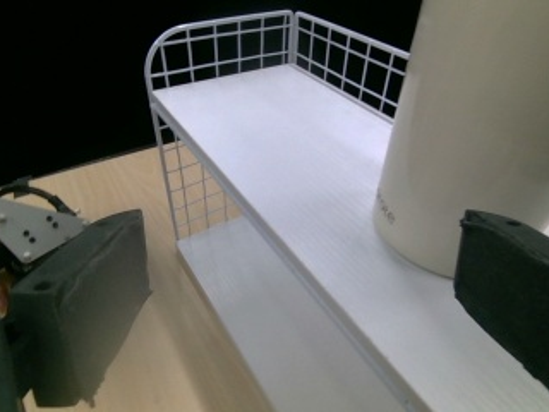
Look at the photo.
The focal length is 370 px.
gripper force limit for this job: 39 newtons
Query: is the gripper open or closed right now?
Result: it's open, with a wide gap between the two fingers.
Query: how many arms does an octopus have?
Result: eight arms
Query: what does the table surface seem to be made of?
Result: it looks like light-colored wood or a wood-look laminate.
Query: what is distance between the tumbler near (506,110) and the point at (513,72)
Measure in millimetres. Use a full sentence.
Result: Taking depth into account, the tumbler near (506,110) and the point at (513,72) are 13 mm apart.
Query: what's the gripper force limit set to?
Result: 39 newtons
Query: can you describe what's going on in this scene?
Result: a two-level white rack with wire grid sides sits on a light wood-look table against a dark background. a tall off-white cylindrical object stands on the top shelf at the right. two dark gripper fingers reach in from the left and right edges.
